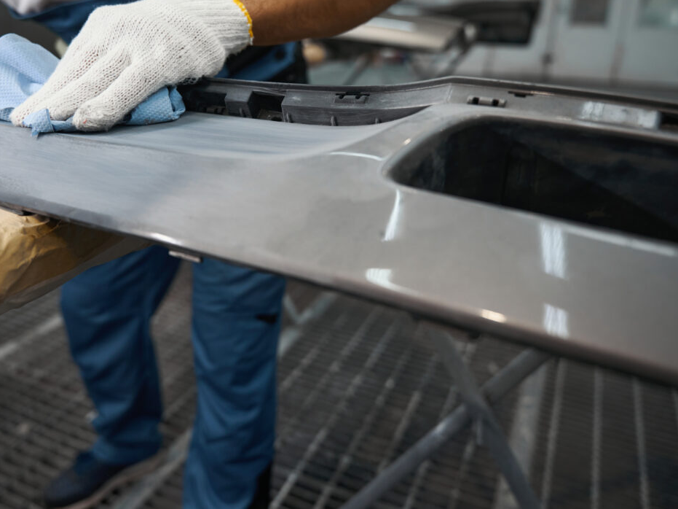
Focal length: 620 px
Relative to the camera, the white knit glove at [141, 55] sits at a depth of 19.9 inches.
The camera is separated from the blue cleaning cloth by 21.2 inches.
